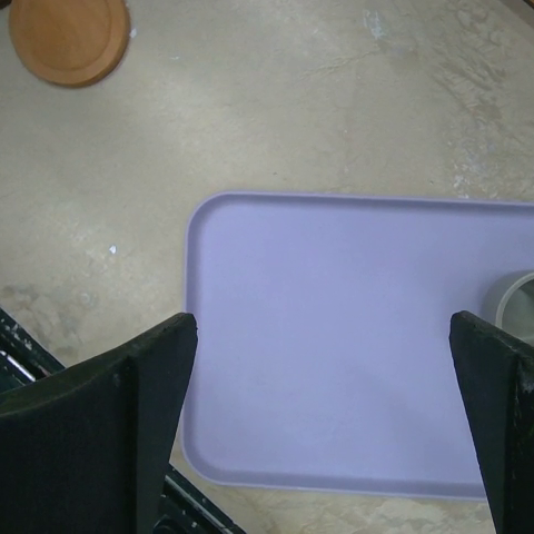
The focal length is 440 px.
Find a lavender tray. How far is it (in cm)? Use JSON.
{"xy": [324, 297], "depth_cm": 33.0}
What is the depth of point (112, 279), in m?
0.339
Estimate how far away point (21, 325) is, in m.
0.344
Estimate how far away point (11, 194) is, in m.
0.338
